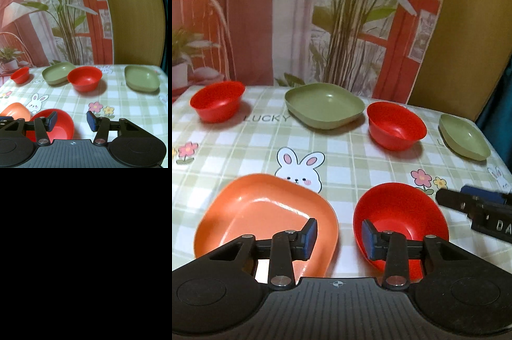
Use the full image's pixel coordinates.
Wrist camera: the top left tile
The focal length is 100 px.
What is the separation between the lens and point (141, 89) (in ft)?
0.921

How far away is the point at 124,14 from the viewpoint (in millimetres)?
372

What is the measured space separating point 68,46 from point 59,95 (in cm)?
29.3

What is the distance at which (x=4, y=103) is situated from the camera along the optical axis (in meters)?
0.339

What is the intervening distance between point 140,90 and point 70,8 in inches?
17.59

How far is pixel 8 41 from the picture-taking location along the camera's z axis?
18.01 inches

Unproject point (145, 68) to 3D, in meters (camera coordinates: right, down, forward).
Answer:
(0.272, -0.073, 0.363)

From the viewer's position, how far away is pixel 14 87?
42.2cm

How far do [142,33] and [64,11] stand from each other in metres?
0.407

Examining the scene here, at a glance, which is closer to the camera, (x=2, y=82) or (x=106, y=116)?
(x=106, y=116)

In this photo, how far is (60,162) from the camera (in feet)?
0.117

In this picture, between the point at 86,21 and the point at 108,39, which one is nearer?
the point at 86,21

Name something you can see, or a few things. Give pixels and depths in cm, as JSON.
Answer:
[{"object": "orange plate", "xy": [16, 111], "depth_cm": 28.2}]

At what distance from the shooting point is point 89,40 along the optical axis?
17.86 inches

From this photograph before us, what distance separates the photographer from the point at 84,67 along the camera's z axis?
14.49 inches

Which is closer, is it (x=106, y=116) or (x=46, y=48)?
(x=106, y=116)

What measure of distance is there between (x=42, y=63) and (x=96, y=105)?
491 mm

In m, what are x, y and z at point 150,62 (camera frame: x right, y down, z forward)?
(0.393, -0.133, 0.464)
